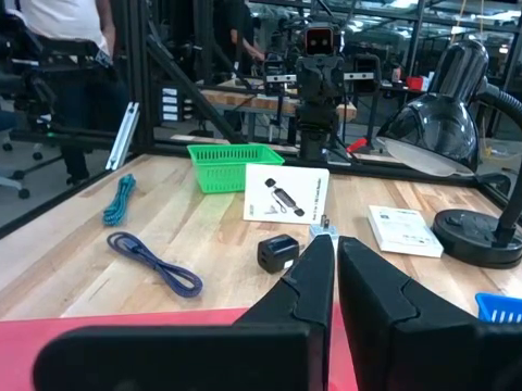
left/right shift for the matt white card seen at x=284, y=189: Left by 44 mm.
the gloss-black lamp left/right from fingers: Right by 127 mm.
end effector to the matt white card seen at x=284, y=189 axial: 377 mm.
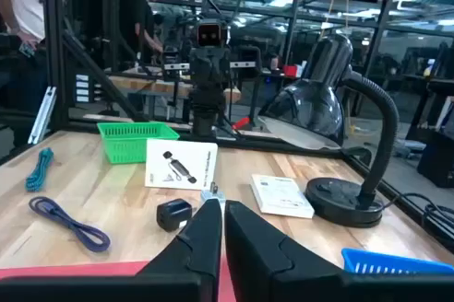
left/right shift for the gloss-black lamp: Right by 131 mm.
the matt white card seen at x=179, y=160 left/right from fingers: Left by 44 mm.
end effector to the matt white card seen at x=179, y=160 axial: 377 mm.
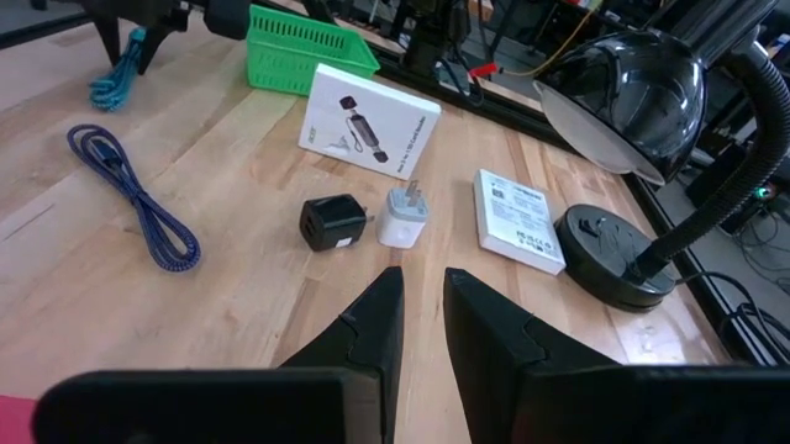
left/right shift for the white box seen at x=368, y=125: Left by 33 mm.
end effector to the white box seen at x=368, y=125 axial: 286 mm.
